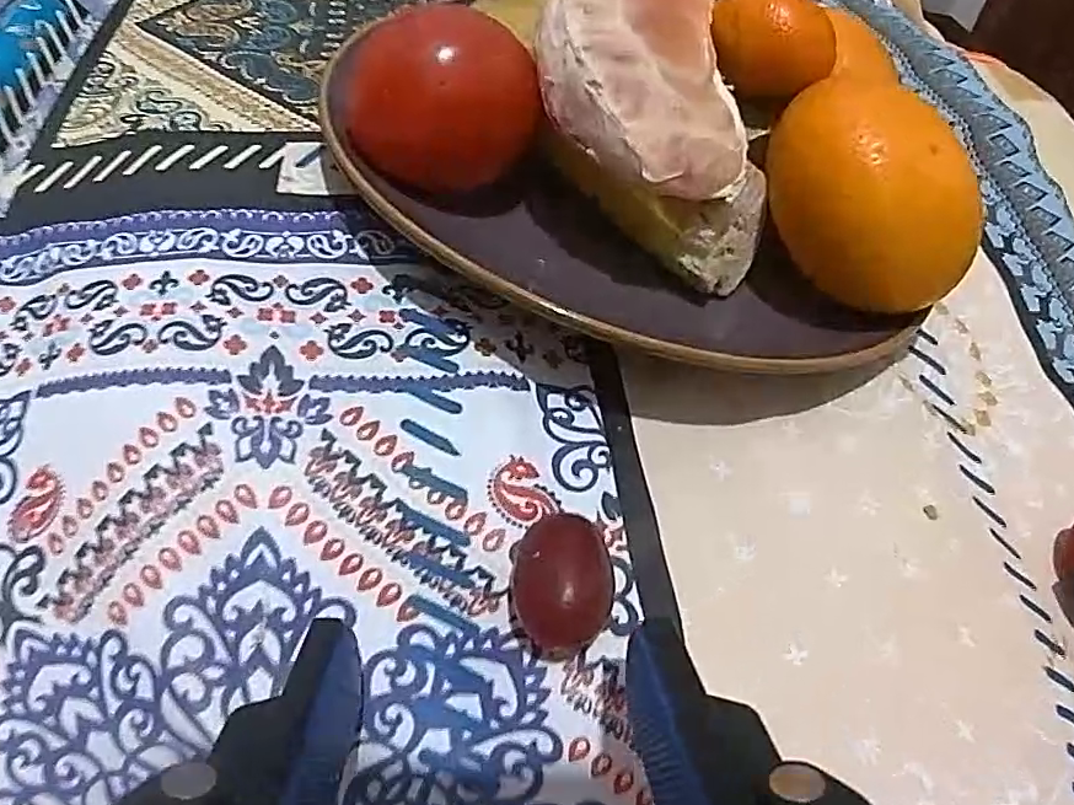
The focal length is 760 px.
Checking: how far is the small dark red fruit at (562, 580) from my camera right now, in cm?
13.4 centimeters
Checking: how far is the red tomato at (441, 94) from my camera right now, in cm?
16.2 centimeters
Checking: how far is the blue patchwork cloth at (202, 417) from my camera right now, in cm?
15.5 centimeters
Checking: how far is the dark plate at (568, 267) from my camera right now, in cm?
18.3 centimeters
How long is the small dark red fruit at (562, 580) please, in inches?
1.1 inches
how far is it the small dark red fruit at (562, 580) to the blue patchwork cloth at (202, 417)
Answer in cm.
8.4 centimeters
